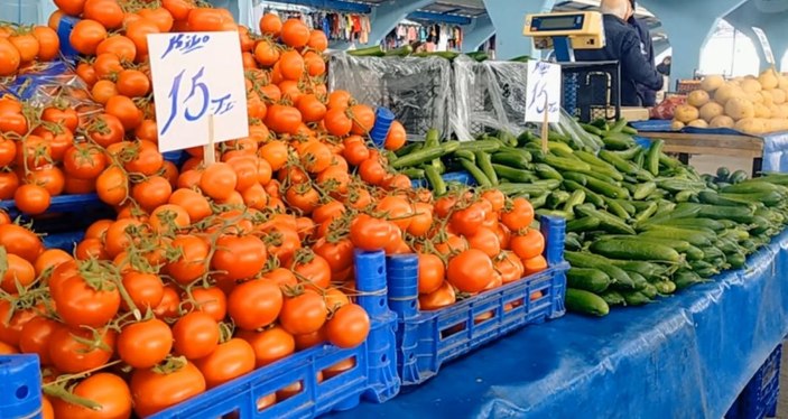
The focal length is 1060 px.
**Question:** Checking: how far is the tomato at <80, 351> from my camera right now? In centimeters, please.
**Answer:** 129.6 centimeters

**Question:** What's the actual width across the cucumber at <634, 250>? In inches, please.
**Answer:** 1.4 inches

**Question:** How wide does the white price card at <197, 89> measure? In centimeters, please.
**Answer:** 18.2 centimeters

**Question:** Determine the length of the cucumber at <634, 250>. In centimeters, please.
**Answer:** 17.8 centimeters

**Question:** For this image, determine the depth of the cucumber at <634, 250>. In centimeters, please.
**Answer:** 209.3 centimeters

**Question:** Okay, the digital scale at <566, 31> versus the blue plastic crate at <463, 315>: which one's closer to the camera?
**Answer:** the blue plastic crate

